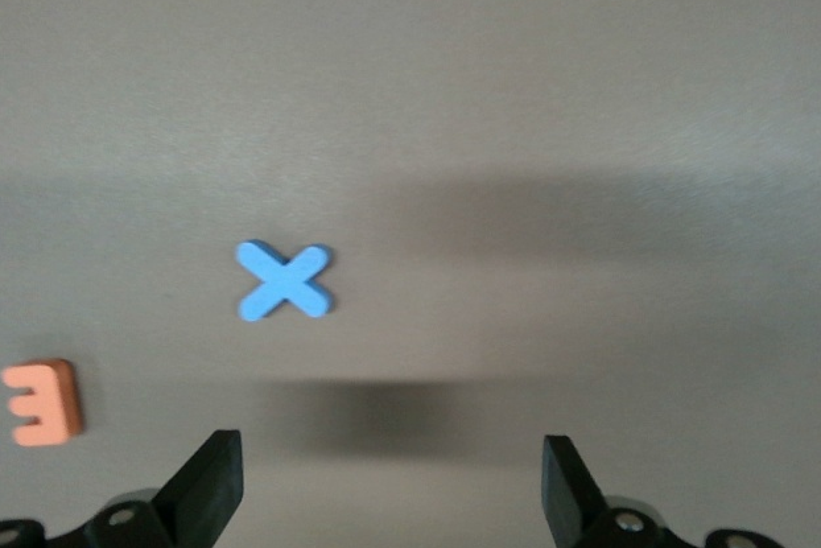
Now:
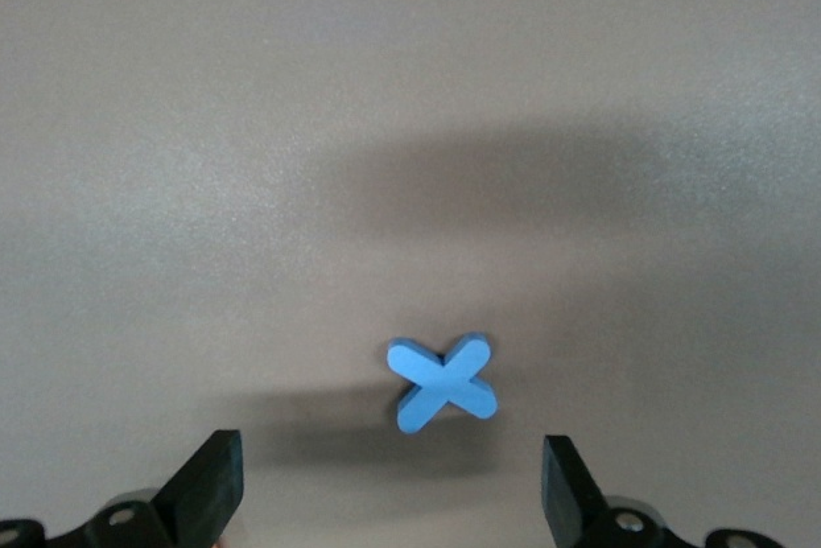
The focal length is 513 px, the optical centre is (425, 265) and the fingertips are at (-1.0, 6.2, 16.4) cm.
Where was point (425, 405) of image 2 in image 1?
[264, 300]
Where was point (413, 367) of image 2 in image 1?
[258, 263]
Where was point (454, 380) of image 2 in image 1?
[290, 279]
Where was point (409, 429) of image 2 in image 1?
[249, 318]
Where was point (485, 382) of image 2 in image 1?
[323, 289]
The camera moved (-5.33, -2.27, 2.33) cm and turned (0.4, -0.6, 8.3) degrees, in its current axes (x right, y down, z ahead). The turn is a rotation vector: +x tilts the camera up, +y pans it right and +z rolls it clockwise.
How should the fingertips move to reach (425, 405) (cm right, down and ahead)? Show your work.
Same point in image 1: (264, 300)
Lens distortion: small
Corrected for the turn = (264, 300) rotated by (-0.4, 0.6, -8.3) degrees = (277, 326)
Parallax in x = 277 - 425 = -148 px
Pixels from centre = 277 - 425 = -148 px
Depth = (focal length * move right - pixels from centre * move ahead) / parallax = (513 * (-5.33) - (-148) * 2.33) / (-148) = (-2734.29 - (-344.84)) / (-148) = -2389.45 / (-148) = 16.1 cm
Right of the camera = (x - centre x) * depth / focal length = (425 - 425) * 16.1 / 513 = 0.0 cm
Down from the camera = (y - centre y) * depth / focal length = (405 - 265) * 16.1 / 513 = 4.4 cm
From the fingertips = (right, down, depth) - fingertips = (0.0, 4.4, 16.1) - (-1.0, 6.2, 16.4) = (1.0, -1.8, -0.3) cm
Would closing now pinch that exact spot? no
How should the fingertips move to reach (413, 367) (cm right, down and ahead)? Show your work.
Same point in image 1: (258, 263)
Lens distortion: small
Corrected for the turn = (258, 263) rotated by (-0.4, 0.6, -8.3) degrees = (266, 290)
Parallax in x = 266 - 413 = -147 px
Pixels from centre = 266 - 425 = -159 px
Depth = (focal length * move right - pixels from centre * move ahead) / parallax = (513 * (-5.33) - (-159) * 2.33) / (-147) = (-2734.29 - (-370.47)) / (-147) = -2363.82 / (-147) = 16.1 cm
Right of the camera = (x - centre x) * depth / focal length = (413 - 425) * 16.1 / 513 = -0.4 cm
Down from the camera = (y - centre y) * depth / focal length = (367 - 265) * 16.1 / 513 = 3.2 cm
From the fingertips = (right, down, depth) - fingertips = (-0.4, 3.2, 16.1) - (-1.0, 6.2, 16.4) = (0.6, -3.0, -0.3) cm
Would closing now pinch that exact spot? no
